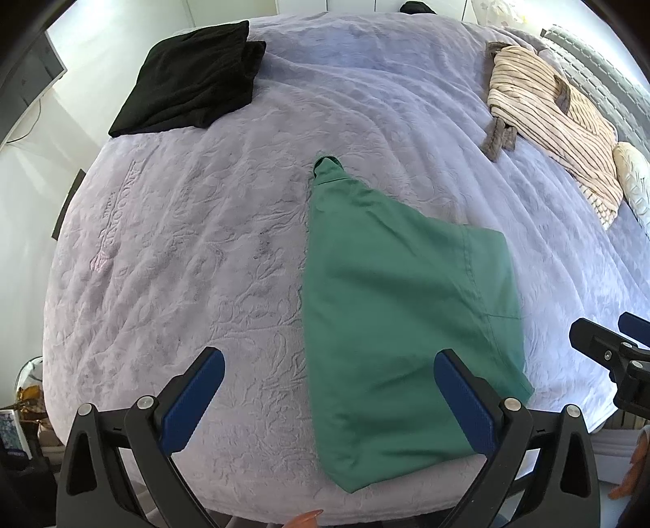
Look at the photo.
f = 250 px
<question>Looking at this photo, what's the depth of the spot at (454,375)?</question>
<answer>The spot at (454,375) sits about 8.6cm away.</answer>
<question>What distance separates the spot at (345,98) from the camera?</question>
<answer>About 39.8cm from the camera.</answer>
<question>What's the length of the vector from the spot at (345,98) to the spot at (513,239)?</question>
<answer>Roughly 39.4cm in a straight line.</answer>
